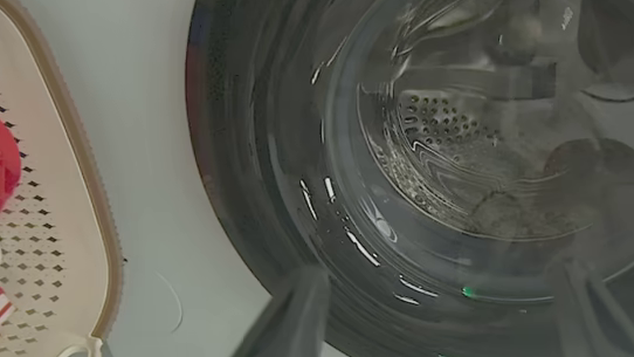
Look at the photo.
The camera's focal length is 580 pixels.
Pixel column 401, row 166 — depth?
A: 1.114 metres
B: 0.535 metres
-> B
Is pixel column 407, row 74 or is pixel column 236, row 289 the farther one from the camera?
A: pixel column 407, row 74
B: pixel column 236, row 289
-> B
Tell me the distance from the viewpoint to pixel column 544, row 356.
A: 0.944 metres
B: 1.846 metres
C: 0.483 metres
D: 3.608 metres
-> C
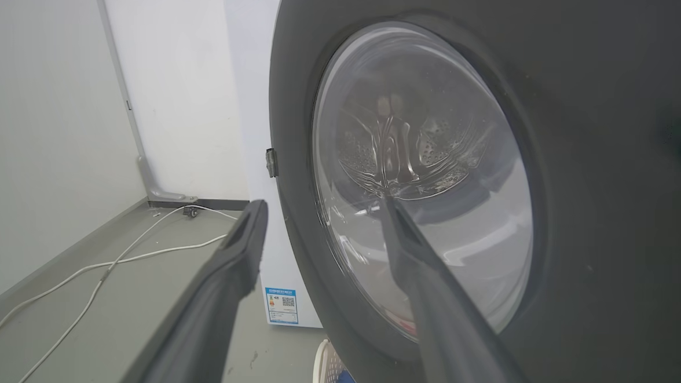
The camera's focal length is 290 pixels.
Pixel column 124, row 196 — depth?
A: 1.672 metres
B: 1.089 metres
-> B
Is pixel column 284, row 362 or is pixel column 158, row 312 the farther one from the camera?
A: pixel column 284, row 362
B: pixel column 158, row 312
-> B
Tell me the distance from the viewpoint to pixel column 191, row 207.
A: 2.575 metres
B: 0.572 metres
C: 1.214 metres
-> C
